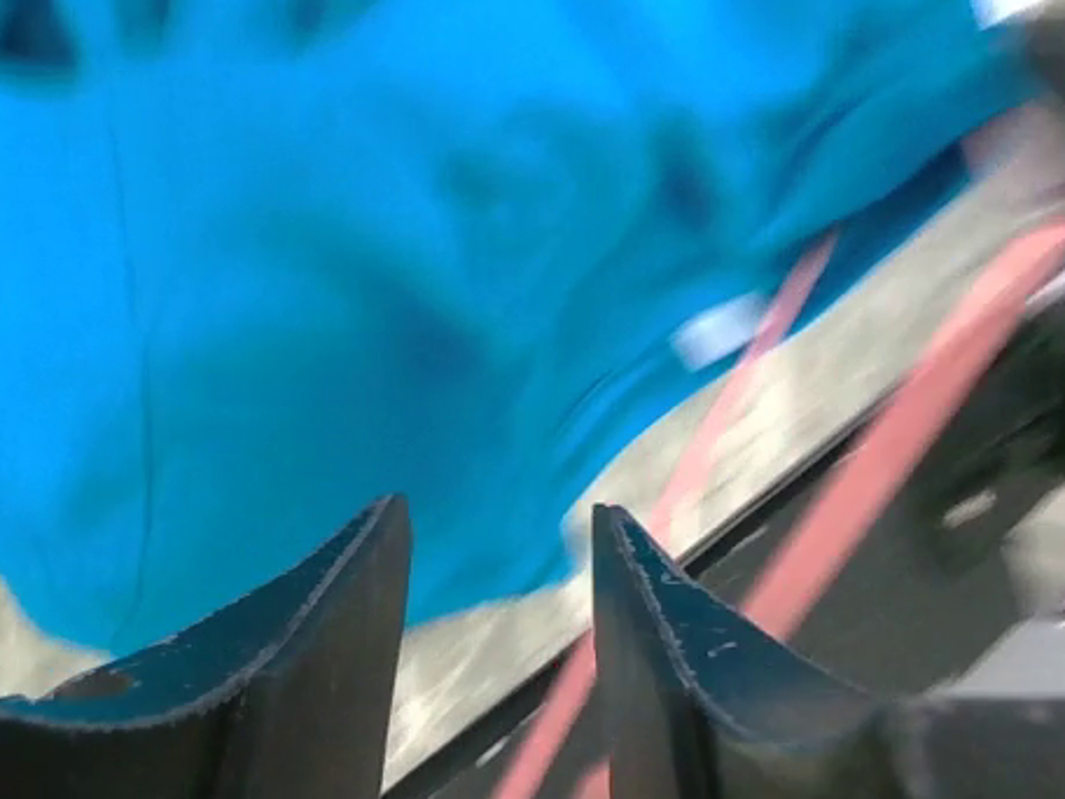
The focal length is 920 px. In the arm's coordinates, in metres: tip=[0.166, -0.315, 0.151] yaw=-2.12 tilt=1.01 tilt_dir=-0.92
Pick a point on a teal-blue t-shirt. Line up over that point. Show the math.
Teal-blue t-shirt: at (251, 190)
Going straight down, the gripper lands at: (341, 489)
Offset right in the image ≈ -0.030 m
Offset up in the image ≈ 0.063 m
Image right, in the arm's axes = (cos(yaw), sin(yaw)) = (cos(-2.12), sin(-2.12)) = (-0.522, -0.853)
Image up, in the arm's axes = (-sin(yaw), cos(yaw)) = (0.853, -0.522)
Move = offset right · image right + offset up · image up = -0.030 · (-0.522, -0.853) + 0.063 · (0.853, -0.522) = (0.069, -0.007) m
Target = tip + move = (0.166, -0.315) + (0.069, -0.007) = (0.235, -0.322) m
Length of the move = √(0.069² + (-0.007)²) = 0.069 m
Already lined up (within 0.02 m)? 0.069 ≥ 0.02, so no
